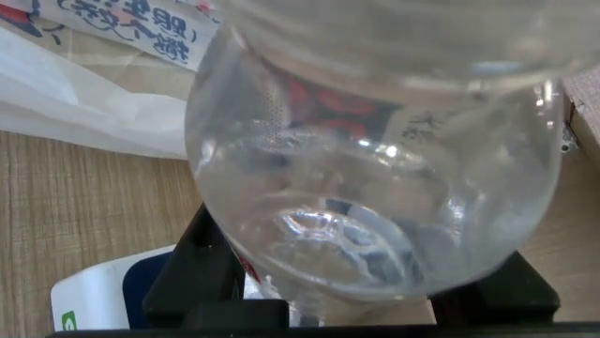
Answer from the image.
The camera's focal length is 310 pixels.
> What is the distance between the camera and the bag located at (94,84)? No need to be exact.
15 centimeters
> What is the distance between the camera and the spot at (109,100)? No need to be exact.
16 centimeters
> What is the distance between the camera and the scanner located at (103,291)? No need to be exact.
14 centimeters
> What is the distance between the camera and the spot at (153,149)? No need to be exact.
20 centimeters
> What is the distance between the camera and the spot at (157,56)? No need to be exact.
29 centimeters
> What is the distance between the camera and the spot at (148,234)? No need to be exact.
22 centimeters
